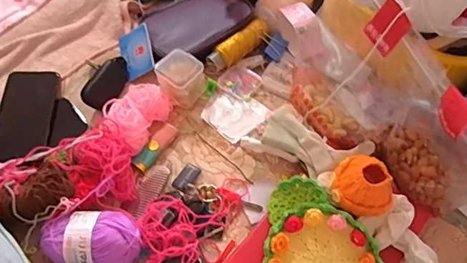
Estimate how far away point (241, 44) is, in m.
0.643
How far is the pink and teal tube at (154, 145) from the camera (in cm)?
59.3
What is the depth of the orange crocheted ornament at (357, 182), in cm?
53.1
